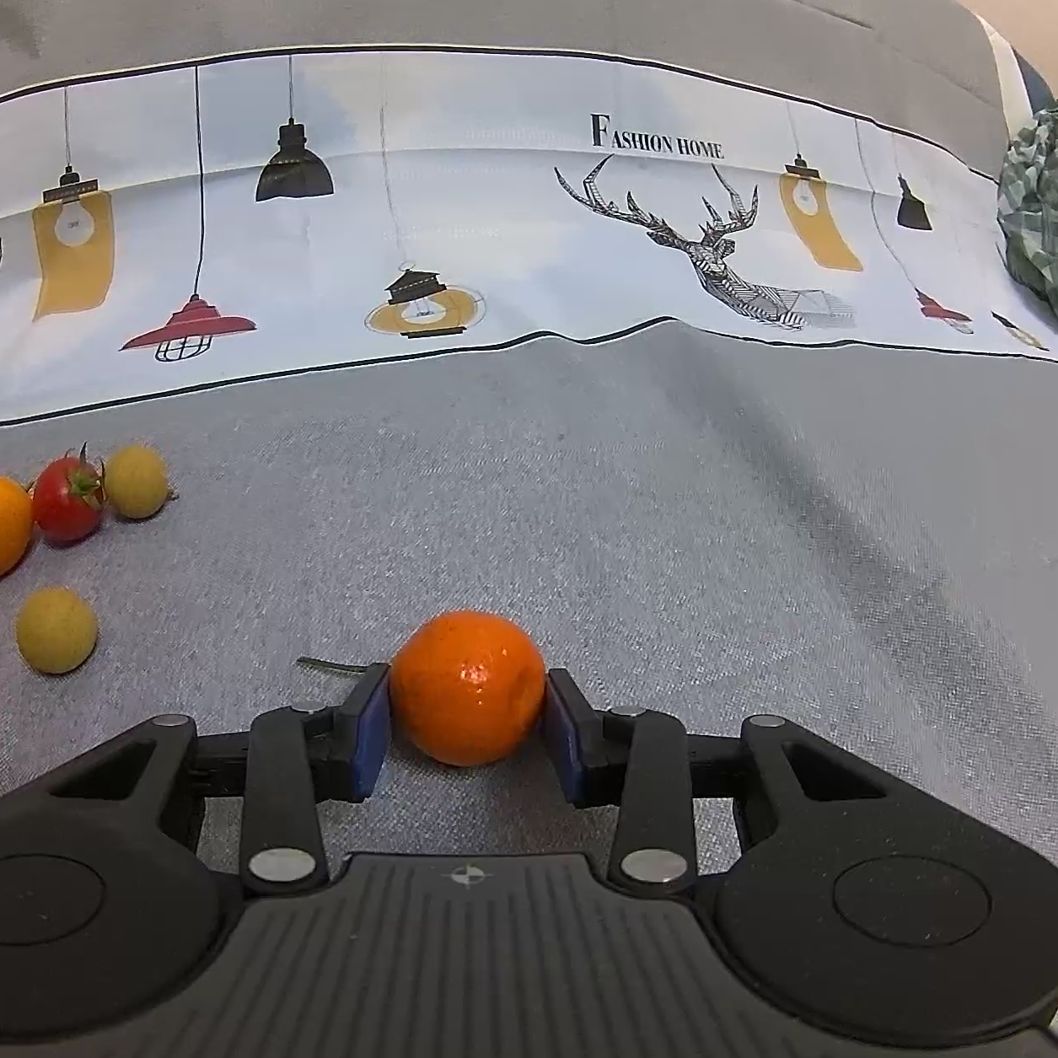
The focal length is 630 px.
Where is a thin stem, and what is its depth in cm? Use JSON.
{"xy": [330, 666], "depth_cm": 16.7}
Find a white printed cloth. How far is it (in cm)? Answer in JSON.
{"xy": [393, 223], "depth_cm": 39.6}
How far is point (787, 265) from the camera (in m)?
0.434
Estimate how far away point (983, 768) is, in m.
0.130
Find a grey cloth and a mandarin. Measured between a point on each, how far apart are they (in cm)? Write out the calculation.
Grey cloth: at (730, 518), depth ≈ 21.5 cm
Mandarin: at (469, 687), depth ≈ 12.2 cm
Gap in the image plane ≈ 10.1 cm
Depth gap = 21.5 - 12.2 = 9.3 cm
Total distance = sqrt(gap in the image plane^2 + depth gap^2) = sqrt(10.1^2 + 9.3^2) = 13.7 cm
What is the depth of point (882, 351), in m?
0.345
